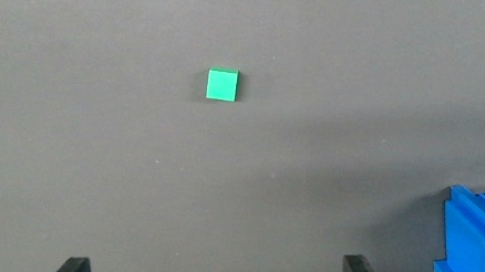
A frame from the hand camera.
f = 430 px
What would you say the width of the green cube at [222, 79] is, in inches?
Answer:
I'd put it at 1.4in.
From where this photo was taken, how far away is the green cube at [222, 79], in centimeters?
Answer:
I'd estimate 55.3cm.
